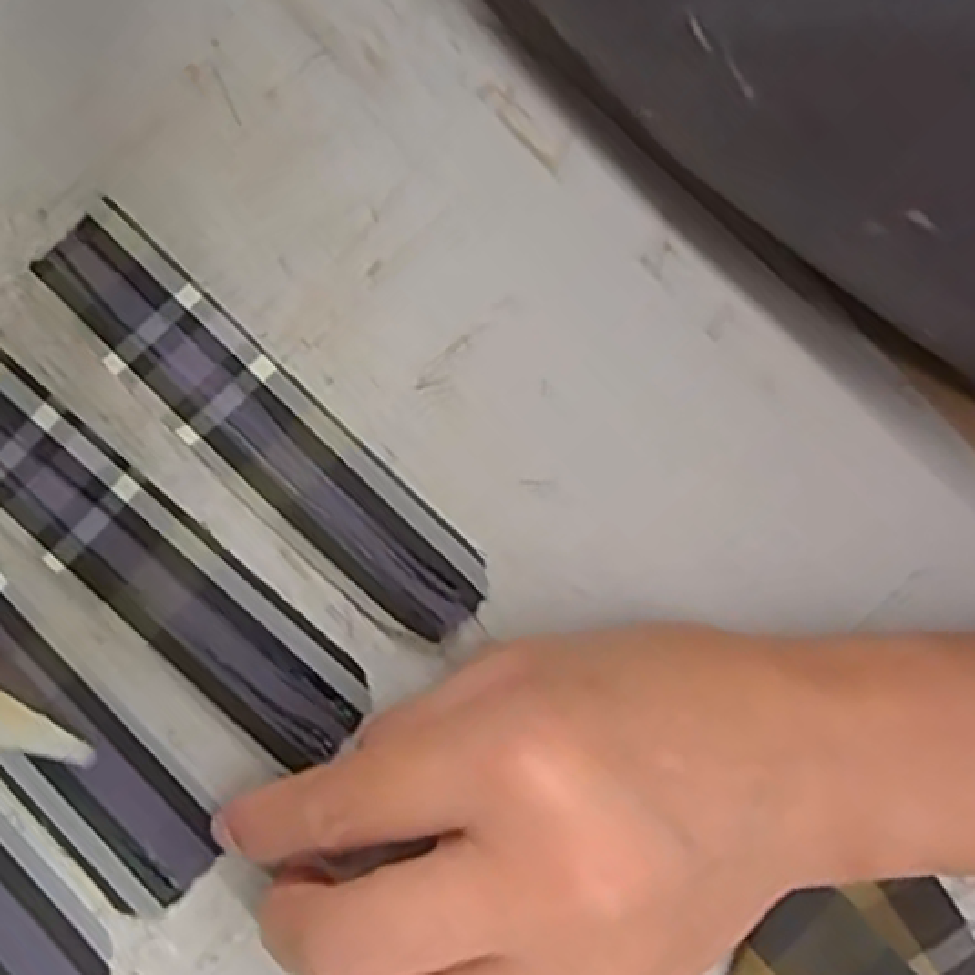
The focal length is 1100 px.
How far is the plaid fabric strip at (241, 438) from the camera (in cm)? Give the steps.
Opposite edges: (63, 238), (465, 623)
Actual size ≈ 14.0 cm
Size in the image = sqrt((465 - 63)^2 + (623 - 238)^2) = 557 px
Distance = focal length * actual size / size in the image = 1100 * 14.0 / 557 = 27.6 cm
